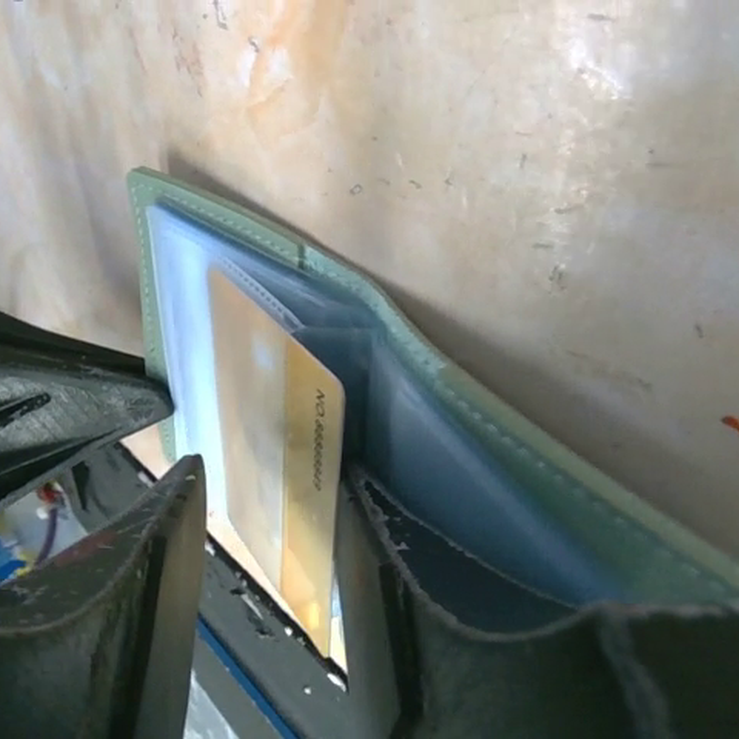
1. Distance from the end of the fingers to the tan-gold credit card, please. (Unit: cm) A rough figure will do. Return JSON.
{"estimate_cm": 2}
